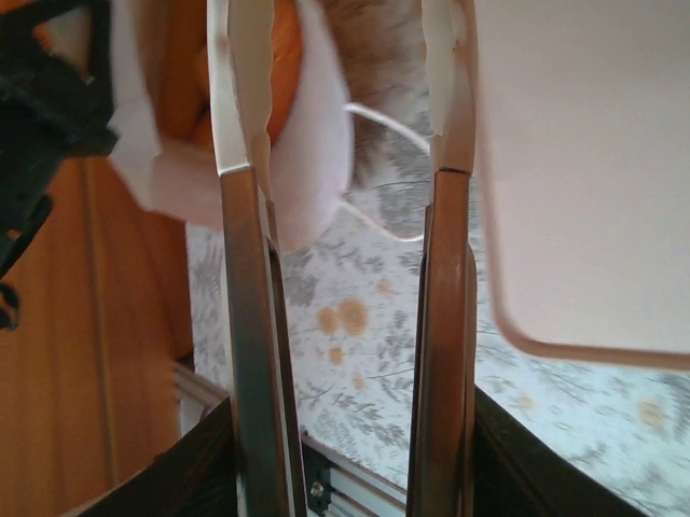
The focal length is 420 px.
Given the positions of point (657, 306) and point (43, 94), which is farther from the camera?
point (657, 306)

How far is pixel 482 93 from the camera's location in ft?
0.988

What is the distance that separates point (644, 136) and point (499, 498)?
0.249m

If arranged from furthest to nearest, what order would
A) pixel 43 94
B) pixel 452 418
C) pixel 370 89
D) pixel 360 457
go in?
pixel 360 457
pixel 370 89
pixel 43 94
pixel 452 418

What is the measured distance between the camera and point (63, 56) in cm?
21.7

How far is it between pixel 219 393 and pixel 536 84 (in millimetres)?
591

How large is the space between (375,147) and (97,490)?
72.3 centimetres

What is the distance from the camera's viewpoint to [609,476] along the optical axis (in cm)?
27.0

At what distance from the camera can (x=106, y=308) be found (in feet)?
2.204

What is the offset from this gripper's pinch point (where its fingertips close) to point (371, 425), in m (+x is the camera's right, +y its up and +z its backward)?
(0.023, -0.133, -0.326)

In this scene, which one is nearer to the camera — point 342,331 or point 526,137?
point 526,137

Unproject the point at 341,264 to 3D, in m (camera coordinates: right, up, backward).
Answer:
(-0.006, -0.002, -0.430)

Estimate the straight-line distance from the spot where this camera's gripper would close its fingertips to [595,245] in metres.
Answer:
0.228

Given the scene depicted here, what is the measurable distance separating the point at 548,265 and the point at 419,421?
0.243 meters

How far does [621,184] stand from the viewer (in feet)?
0.810

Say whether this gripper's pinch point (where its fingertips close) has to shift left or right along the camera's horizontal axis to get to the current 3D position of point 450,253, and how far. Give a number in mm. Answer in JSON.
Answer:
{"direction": "right", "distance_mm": 18}

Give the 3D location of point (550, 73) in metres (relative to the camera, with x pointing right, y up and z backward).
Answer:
(0.131, 0.122, -0.268)

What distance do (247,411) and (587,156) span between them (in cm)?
26.5

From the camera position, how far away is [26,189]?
0.711ft

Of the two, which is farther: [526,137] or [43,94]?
[526,137]

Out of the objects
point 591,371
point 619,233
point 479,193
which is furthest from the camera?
point 479,193

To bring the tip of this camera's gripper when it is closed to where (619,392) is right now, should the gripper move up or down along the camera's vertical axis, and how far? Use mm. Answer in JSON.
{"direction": "down", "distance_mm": 50}

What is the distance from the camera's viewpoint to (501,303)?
0.305m

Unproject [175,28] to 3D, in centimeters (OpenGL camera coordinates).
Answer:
(-17.9, 24.4, -43.4)

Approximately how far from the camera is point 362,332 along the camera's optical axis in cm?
41.8

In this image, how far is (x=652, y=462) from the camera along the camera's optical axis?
0.252 meters

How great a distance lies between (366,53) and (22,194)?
29.2cm
